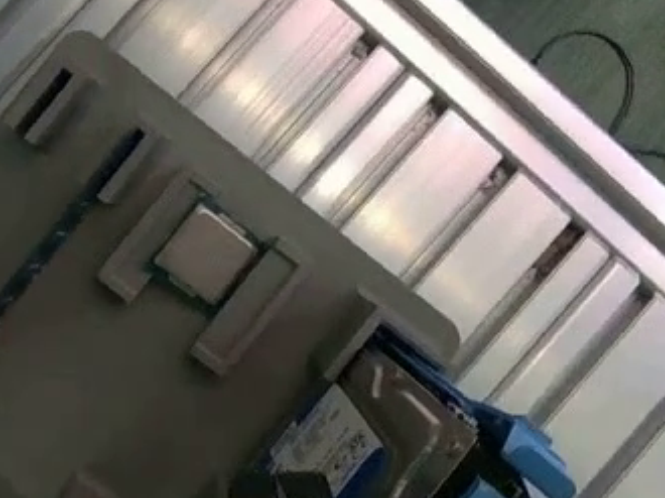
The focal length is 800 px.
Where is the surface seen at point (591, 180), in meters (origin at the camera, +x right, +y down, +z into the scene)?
(0.111, -0.030, 0.359)

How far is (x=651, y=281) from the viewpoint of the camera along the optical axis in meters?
0.362

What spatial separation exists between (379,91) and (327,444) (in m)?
0.150

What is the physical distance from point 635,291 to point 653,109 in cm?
97.1

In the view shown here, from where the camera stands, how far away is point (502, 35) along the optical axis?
47.15 inches

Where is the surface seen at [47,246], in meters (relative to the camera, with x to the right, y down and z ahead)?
(-0.111, -0.001, 0.302)

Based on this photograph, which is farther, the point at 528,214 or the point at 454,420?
the point at 528,214

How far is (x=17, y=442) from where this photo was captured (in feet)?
1.047

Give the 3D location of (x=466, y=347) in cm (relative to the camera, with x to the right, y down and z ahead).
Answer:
(5.6, 4.1, 35.2)

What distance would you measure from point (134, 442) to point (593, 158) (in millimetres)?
225

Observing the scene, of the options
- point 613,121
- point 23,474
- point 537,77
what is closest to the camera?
point 23,474

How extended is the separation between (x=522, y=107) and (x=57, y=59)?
0.646 ft

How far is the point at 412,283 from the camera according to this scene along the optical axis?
0.346 m

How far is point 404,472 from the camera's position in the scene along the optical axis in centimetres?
20.6

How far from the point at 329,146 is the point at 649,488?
0.659 ft

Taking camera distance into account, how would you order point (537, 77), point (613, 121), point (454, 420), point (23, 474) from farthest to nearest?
point (613, 121)
point (537, 77)
point (23, 474)
point (454, 420)

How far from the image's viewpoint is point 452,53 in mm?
353

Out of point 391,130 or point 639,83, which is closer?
point 391,130

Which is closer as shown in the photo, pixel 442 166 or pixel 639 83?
pixel 442 166

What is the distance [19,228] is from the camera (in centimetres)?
31.2

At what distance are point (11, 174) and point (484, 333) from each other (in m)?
0.209

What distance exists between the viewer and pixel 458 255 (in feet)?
1.146

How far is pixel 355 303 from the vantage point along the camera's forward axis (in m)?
0.329
